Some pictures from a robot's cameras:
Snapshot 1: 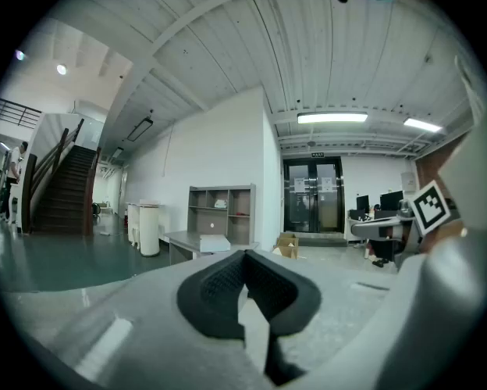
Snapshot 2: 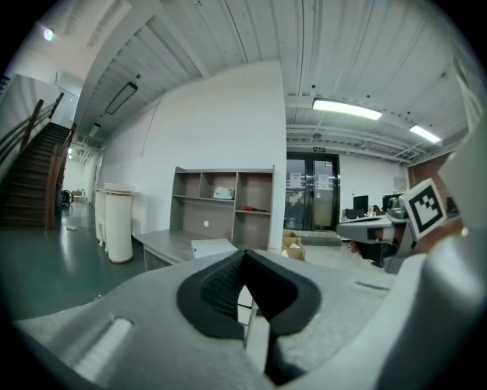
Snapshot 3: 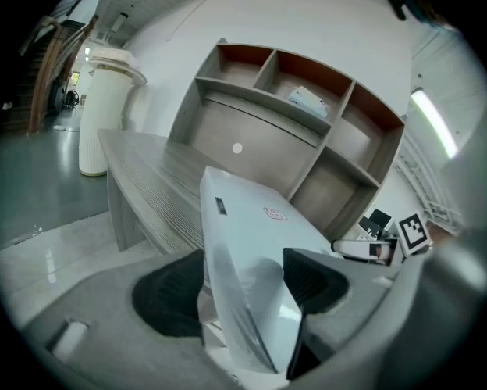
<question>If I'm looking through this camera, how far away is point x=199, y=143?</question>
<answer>0.59m</answer>
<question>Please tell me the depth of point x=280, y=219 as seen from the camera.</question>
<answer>0.20m</answer>
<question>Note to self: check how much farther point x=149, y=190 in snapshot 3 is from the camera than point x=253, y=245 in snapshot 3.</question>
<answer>0.07m</answer>
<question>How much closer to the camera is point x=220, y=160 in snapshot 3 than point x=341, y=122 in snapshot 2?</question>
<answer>1.31m</answer>
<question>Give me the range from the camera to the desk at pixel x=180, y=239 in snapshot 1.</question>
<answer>1.09m</answer>
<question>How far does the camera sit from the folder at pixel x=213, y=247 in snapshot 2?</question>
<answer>0.64m</answer>
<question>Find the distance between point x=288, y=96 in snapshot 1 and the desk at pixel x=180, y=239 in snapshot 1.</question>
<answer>2.59m</answer>
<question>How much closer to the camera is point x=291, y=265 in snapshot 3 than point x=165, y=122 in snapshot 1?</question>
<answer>2.07m</answer>
